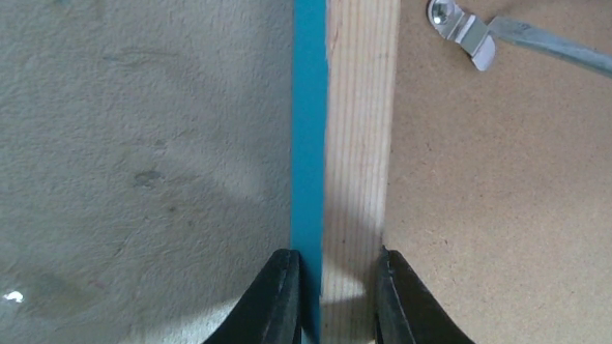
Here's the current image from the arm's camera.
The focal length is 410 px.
For alignment with the metal clip @ column 461, row 27, what lateral step should the arm take? [mm] Reply in plain English. The off-center distance of the metal clip @ column 461, row 27 from the gripper centerline is 31mm right.
